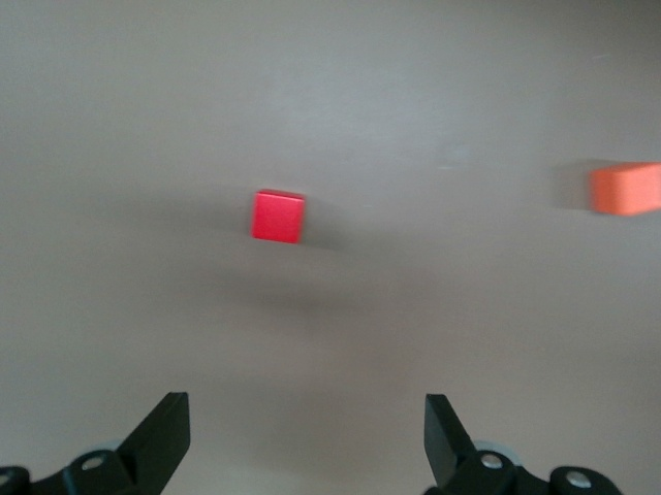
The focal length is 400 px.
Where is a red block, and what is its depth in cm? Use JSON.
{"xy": [279, 210], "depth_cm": 42.3}
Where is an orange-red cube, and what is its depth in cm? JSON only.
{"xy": [625, 188], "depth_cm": 42.8}
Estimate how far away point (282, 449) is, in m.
0.541
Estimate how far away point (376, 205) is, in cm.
47.0
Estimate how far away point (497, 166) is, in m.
0.464
